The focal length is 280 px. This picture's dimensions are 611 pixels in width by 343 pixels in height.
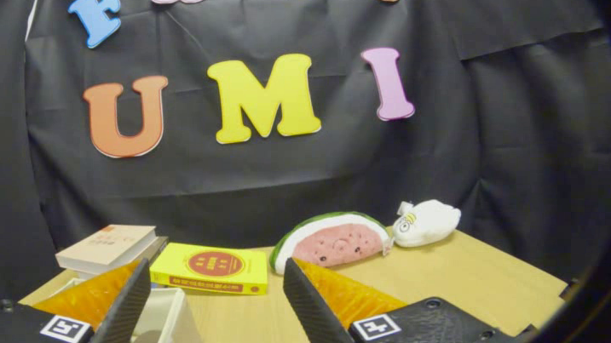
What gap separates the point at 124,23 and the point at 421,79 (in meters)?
1.196

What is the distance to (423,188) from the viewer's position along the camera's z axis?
1.043 meters

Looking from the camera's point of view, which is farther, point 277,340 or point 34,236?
point 34,236

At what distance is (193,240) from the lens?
0.872 meters

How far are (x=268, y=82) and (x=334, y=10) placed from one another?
1.435ft

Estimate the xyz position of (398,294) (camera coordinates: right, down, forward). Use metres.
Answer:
(0.220, 0.298, 0.506)

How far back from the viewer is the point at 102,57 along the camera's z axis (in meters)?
0.725

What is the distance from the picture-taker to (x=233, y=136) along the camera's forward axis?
0.869m

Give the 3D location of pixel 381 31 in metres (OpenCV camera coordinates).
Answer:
(0.344, -0.600, 0.927)

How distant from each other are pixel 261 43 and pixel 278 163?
0.477 m

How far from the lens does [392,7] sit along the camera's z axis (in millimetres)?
924

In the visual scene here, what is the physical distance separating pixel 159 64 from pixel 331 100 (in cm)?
62.2

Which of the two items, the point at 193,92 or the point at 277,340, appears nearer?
the point at 277,340

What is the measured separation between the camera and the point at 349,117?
3.074 feet

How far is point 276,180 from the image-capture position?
0.907 m

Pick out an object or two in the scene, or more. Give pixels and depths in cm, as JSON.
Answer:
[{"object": "yellow book", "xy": [210, 268], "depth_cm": 55.9}, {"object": "tan book", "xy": [107, 248], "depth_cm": 52.4}, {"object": "white plush", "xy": [425, 222], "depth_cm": 68.5}, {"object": "watermelon plush", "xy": [331, 242], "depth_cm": 63.5}]

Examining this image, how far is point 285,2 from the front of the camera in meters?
0.832

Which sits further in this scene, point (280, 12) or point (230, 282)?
point (280, 12)
